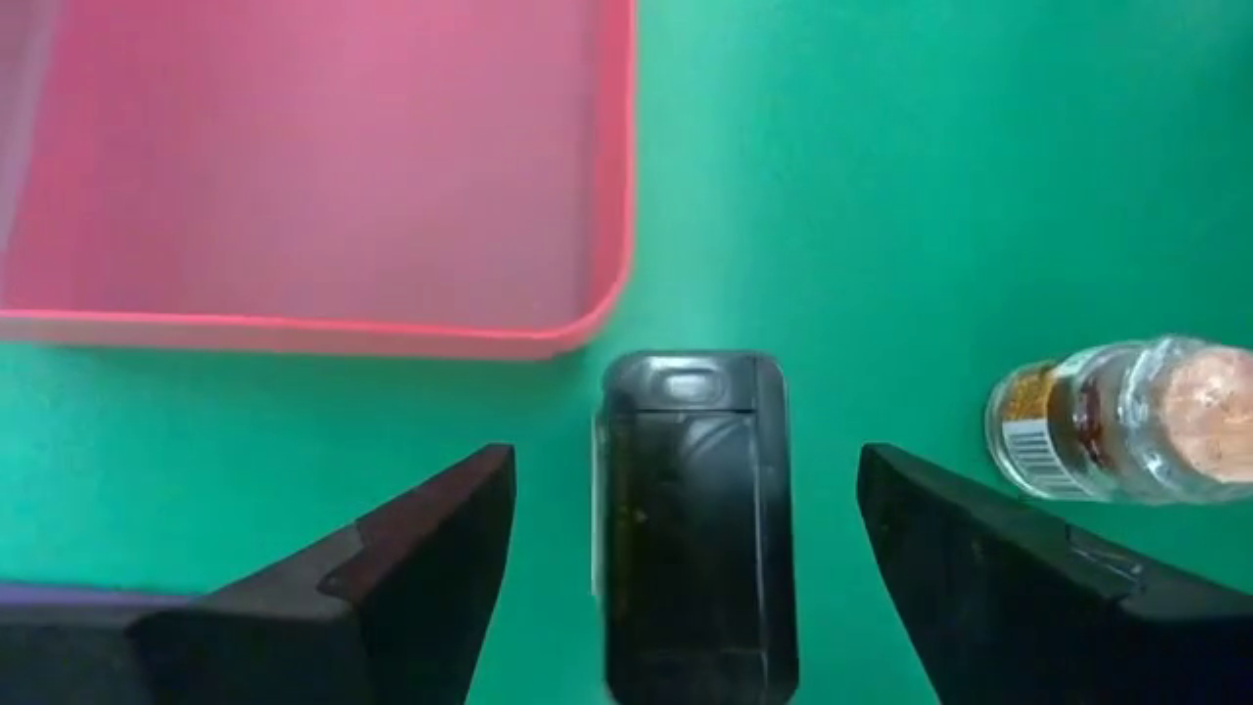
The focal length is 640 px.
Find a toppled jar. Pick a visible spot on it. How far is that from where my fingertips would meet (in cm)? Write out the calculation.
Where the fingertips would meet: at (691, 469), depth ≈ 11.0 cm
Toppled jar: at (1120, 422), depth ≈ 14.8 cm
Forward = object depth - fingertip depth = 14.8 - 11.0 = 3.8 cm
Right of the fingertips ≈ 10.5 cm
Down from the fingertips ≈ -0.4 cm
Total distance = √(forward² + right² + down²) = √(3.8² + 10.5² + (-0.4)²) = 11.2 cm
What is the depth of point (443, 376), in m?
0.186
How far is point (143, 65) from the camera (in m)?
0.194
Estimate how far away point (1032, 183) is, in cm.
21.3
